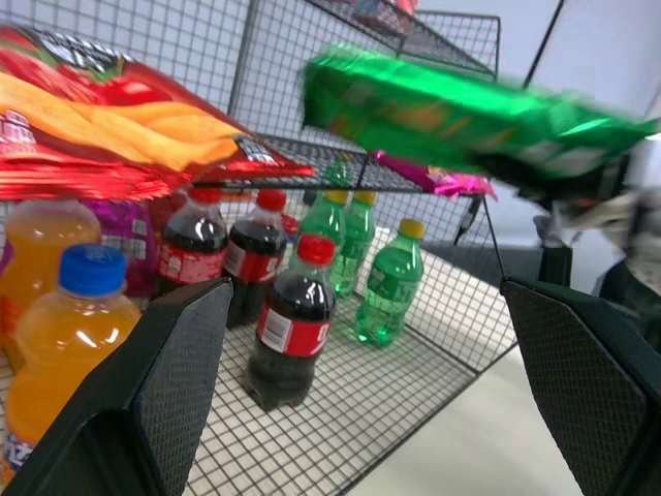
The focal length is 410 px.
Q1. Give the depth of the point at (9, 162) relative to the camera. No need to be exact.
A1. approx. 113 millimetres

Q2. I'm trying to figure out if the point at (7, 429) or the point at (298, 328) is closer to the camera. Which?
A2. the point at (7, 429)

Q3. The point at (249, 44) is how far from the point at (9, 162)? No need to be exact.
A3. approx. 944 millimetres

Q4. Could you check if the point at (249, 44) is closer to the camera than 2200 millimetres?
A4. yes

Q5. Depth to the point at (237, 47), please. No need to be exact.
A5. approx. 929 millimetres

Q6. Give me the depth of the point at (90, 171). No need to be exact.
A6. approx. 129 millimetres

